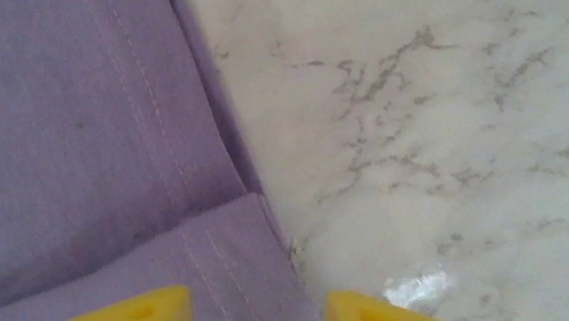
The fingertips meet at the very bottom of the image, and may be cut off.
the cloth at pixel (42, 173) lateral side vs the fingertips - Left.
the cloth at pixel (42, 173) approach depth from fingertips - 5.6 centimetres.
